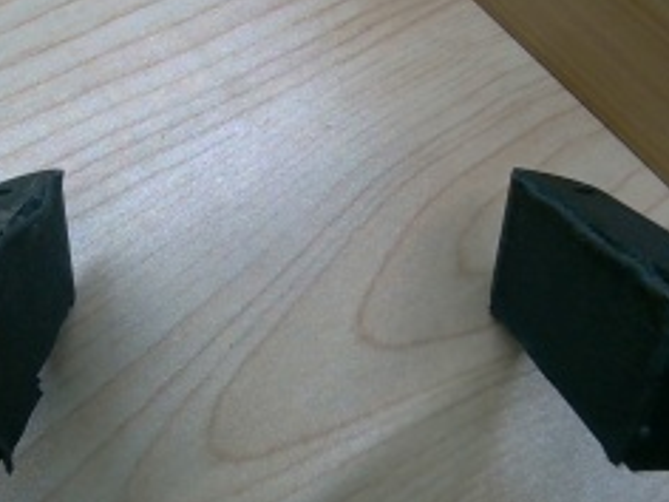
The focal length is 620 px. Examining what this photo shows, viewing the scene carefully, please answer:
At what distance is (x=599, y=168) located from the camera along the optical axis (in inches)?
4.80

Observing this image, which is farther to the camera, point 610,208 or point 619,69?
point 619,69

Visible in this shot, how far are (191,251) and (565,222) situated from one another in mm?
58

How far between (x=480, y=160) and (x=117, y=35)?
0.249ft

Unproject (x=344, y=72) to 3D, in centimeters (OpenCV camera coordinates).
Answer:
(0.2, -3.6, 12.3)

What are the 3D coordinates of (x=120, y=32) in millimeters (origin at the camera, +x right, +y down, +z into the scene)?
(-44, -45, 120)

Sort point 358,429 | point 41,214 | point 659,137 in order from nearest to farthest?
point 41,214 → point 358,429 → point 659,137

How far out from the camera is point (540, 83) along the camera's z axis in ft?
0.420

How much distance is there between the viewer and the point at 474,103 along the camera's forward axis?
0.124 metres

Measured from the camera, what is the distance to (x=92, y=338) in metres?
0.095

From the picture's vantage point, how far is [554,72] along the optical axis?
12.8 centimetres

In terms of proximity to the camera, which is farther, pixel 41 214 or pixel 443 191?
pixel 443 191

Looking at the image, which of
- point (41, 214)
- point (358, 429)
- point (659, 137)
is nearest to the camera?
point (41, 214)

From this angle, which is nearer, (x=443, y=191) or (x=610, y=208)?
(x=610, y=208)

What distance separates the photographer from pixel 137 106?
113 mm

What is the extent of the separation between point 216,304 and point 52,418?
0.101 ft

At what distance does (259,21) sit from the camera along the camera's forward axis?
12.5cm

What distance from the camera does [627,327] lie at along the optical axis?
0.071m

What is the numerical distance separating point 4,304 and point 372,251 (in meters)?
0.062

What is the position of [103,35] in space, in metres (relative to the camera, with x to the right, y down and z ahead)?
(-0.047, -0.044, 0.119)

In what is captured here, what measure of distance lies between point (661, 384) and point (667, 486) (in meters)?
0.041

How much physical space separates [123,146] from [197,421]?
52mm

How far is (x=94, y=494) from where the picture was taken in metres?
0.087
